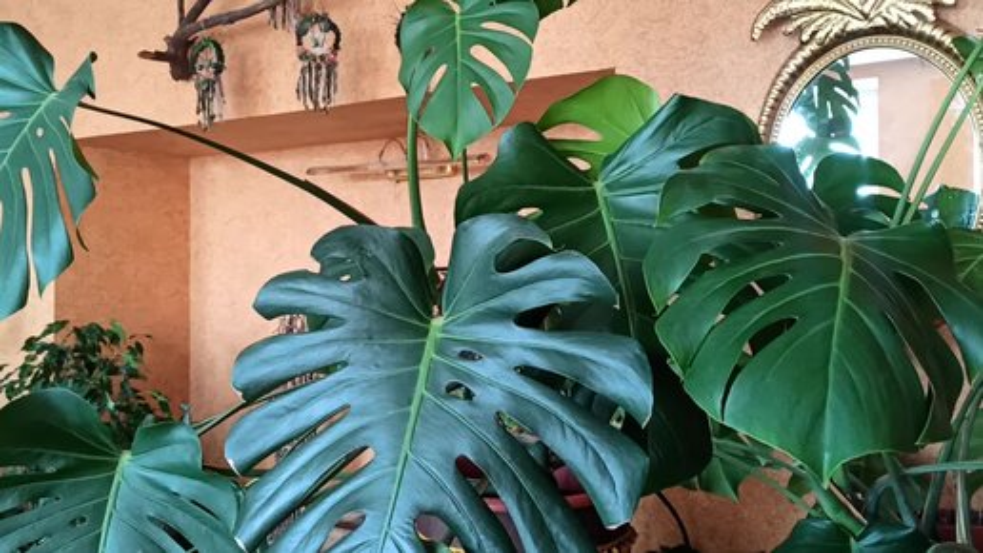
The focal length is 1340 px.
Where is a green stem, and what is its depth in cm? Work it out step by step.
Position in the image: (250, 161)
Endpoints: (82, 103), (372, 222)
Apparent span = sqrt((372 - 82)**2 + (222 - 103)**2) = 313 px
True span ~ 40.0 cm
Depth = focal length * true span / apparent span = 1340 * 40.0 / 313 = 171.2 cm
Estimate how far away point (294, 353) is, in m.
1.486
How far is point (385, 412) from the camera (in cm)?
145.7
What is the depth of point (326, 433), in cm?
145.4
